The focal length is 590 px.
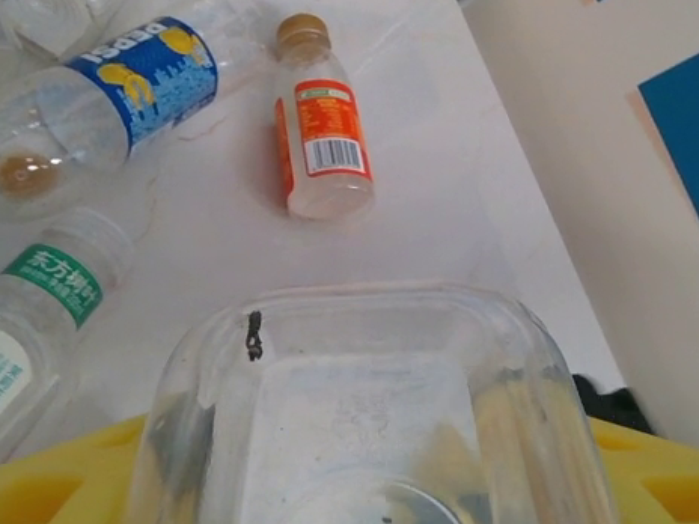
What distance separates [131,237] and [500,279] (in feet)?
1.169

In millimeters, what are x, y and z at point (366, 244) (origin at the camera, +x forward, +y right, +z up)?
(454, 13, 14)

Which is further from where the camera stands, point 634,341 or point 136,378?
point 634,341

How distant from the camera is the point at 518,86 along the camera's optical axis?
75.5 cm

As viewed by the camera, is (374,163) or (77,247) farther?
(374,163)

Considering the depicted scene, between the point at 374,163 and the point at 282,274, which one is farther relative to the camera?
the point at 374,163

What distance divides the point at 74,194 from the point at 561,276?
1.681ft

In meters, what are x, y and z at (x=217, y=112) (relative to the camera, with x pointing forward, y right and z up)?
(0.396, -0.089, 0.102)

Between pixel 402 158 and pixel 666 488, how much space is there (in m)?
0.468

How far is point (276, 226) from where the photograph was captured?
1.310 ft

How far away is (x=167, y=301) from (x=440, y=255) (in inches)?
10.08

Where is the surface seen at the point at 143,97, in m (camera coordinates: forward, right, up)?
(0.291, -0.102, 0.082)

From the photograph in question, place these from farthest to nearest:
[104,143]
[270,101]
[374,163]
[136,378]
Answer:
[374,163], [270,101], [136,378], [104,143]

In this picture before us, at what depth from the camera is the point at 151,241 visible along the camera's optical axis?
1.097ft

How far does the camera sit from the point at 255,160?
40.5cm

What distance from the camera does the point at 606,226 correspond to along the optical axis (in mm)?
715

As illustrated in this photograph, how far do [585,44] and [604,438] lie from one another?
0.717m

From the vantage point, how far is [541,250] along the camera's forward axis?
636 mm

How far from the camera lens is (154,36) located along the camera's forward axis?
1.011 feet

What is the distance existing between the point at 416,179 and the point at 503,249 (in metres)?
0.128

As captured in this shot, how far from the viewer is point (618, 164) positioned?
692 mm

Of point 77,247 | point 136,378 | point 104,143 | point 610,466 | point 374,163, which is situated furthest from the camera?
point 374,163

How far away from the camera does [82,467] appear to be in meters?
0.075
